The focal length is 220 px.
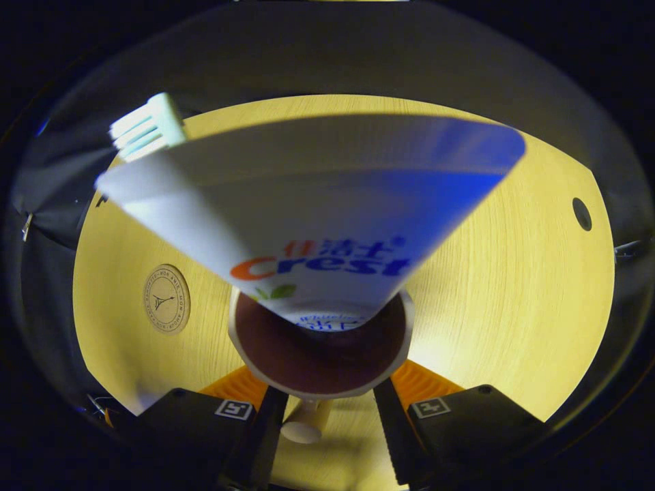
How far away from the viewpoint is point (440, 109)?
20.6 cm

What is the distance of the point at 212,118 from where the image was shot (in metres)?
0.265

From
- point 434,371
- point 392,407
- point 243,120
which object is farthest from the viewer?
point 243,120

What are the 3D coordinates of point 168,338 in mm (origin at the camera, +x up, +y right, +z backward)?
(-119, -183, -182)

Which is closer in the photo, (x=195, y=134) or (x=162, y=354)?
(x=162, y=354)

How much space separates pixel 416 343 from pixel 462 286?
6.4 centimetres

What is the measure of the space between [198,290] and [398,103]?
0.344m

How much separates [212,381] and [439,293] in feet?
0.786

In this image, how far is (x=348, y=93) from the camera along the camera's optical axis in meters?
0.228

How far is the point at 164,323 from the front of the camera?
0.188 meters

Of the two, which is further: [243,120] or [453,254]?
[243,120]

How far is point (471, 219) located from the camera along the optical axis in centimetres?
16.4

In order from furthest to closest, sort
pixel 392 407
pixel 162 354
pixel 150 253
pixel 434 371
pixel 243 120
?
pixel 243 120
pixel 150 253
pixel 162 354
pixel 434 371
pixel 392 407

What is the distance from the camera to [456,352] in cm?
13.8

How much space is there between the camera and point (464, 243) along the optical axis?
0.161 metres

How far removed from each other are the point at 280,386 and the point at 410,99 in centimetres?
34.7

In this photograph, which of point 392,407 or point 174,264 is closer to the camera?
point 392,407

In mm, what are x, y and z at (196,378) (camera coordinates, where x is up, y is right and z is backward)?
(-164, -145, -166)

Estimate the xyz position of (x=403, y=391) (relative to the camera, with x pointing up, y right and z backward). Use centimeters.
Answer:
(-7.8, 3.6, -7.8)

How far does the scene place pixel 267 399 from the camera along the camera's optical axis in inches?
2.89

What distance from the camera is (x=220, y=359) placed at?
0.556 ft

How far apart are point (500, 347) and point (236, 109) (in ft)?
1.552

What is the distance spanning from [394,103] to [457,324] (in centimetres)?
29.2
